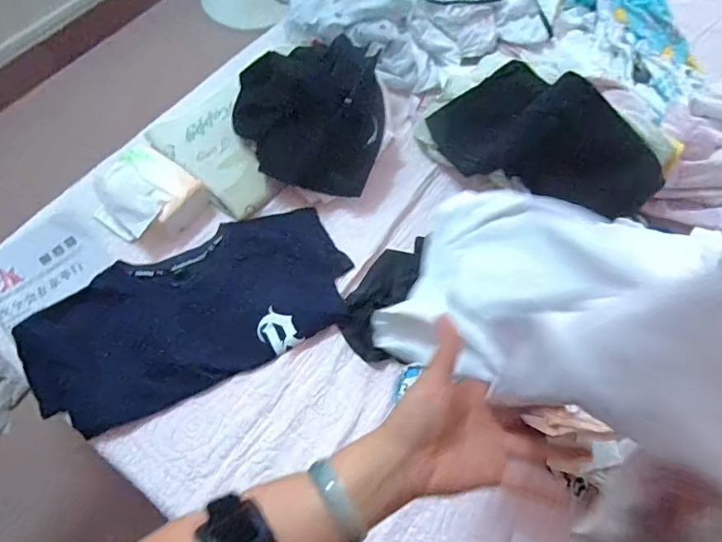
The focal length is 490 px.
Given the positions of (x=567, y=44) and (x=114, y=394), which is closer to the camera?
(x=114, y=394)

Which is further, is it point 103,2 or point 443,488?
point 103,2

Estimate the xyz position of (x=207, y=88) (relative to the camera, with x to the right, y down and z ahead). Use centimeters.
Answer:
(-26.6, -31.7, 85.3)

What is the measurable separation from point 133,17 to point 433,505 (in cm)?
173.6

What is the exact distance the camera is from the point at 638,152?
745 millimetres

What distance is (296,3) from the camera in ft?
2.985

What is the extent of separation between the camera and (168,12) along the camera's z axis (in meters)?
1.693

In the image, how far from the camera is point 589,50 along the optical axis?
0.924 metres

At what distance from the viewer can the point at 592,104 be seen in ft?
2.443

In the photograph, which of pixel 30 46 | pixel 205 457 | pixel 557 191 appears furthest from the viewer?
pixel 30 46

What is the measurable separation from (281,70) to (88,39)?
1131 mm

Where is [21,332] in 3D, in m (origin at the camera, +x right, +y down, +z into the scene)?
(-0.465, 0.085, 0.682)

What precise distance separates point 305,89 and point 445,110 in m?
0.238

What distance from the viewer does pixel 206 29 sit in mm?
1831

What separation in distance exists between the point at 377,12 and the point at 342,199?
1.132 ft

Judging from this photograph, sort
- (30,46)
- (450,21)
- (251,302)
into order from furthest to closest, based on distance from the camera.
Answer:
(30,46) > (450,21) > (251,302)

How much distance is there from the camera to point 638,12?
38.46 inches

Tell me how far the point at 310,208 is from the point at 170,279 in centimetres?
23.9

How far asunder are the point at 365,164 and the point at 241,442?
0.459 metres

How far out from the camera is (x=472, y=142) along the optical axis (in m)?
0.822

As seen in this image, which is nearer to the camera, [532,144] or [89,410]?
[89,410]

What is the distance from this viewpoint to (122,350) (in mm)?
702

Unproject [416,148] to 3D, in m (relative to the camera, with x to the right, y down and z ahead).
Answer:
(0.100, -0.219, 0.870)
